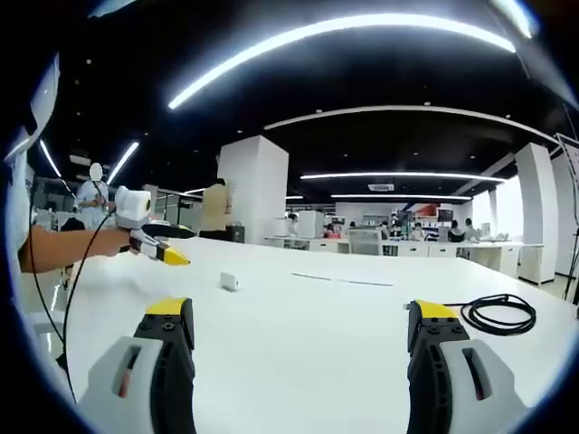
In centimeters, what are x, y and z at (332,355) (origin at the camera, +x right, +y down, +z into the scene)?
(3.4, 14.5, 16.6)

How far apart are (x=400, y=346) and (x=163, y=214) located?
22.455ft

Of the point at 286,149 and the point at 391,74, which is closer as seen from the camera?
the point at 391,74

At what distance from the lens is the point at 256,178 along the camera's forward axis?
3.153 m

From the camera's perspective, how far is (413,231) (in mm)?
4807

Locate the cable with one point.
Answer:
(498, 315)

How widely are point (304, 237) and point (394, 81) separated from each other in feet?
8.264

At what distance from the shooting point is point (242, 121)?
2876 mm

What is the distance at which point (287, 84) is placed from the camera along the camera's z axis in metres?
2.066

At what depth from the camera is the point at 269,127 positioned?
308.5 cm

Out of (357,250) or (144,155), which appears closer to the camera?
(357,250)

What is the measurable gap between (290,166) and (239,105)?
8.427 feet

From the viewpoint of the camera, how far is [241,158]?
10.851 feet

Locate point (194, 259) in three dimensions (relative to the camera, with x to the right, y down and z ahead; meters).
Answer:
(-0.406, 0.149, 0.646)

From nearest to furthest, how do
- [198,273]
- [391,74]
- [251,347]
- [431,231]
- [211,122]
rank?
[251,347] < [198,273] < [391,74] < [211,122] < [431,231]

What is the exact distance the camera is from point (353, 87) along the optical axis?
2.014 metres

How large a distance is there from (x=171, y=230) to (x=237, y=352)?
306 millimetres

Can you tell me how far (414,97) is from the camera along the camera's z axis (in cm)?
189.0
